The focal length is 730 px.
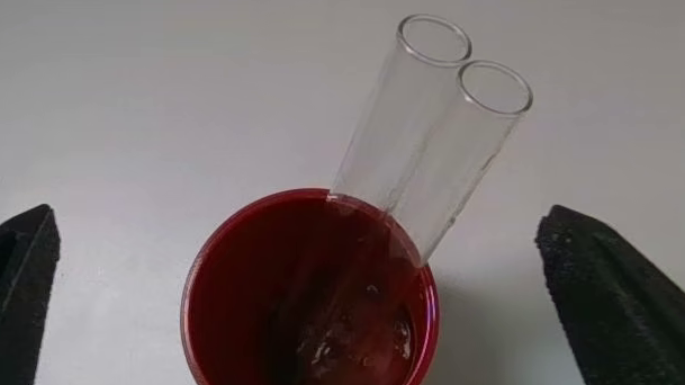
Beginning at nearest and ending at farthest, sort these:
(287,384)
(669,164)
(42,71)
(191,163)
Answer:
1. (287,384)
2. (669,164)
3. (191,163)
4. (42,71)

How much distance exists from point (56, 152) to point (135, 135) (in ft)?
0.144

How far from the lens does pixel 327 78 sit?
14.16 inches

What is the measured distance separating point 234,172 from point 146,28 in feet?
0.322

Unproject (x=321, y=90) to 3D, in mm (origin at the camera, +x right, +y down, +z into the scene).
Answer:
(-12, -49, 358)

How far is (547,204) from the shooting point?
0.329 metres

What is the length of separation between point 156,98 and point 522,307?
20.3 centimetres

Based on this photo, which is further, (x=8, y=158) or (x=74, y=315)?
(x=8, y=158)

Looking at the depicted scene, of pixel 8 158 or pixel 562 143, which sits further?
pixel 8 158

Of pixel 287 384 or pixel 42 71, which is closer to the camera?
pixel 287 384

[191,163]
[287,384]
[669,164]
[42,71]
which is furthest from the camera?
[42,71]

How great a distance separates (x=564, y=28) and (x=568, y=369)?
0.154 m

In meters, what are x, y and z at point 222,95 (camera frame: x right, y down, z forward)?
(-0.061, -0.048, 0.364)

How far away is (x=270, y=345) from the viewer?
312 mm

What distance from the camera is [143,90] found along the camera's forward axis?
0.370 meters

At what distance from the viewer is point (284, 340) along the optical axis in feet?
1.023

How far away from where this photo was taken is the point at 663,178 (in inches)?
12.91

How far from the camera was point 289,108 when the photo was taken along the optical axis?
1.170ft

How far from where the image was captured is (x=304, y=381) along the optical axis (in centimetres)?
30.1

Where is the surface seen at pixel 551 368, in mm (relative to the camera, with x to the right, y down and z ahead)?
(84, 73, 306)

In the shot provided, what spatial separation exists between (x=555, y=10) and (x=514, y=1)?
1.9cm

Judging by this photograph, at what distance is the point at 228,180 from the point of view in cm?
34.9

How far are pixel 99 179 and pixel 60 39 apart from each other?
0.289 ft
